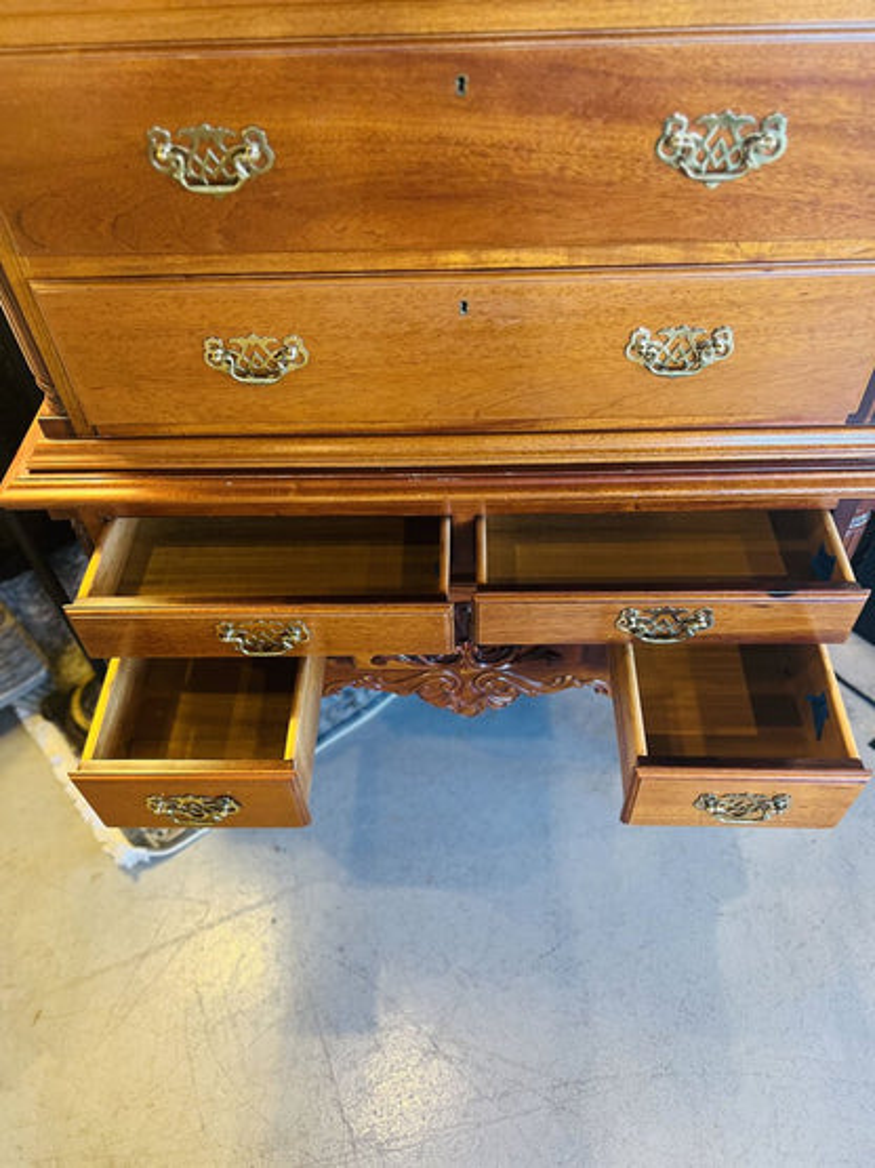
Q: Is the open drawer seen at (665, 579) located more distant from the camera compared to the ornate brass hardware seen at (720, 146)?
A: Yes
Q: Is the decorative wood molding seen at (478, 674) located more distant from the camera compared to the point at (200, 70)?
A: Yes
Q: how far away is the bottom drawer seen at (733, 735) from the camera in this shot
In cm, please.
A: Around 154.0 cm.
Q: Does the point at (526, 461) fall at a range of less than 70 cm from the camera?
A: No
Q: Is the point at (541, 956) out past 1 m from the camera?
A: Yes
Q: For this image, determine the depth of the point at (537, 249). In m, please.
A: It's about 1.252 m away.
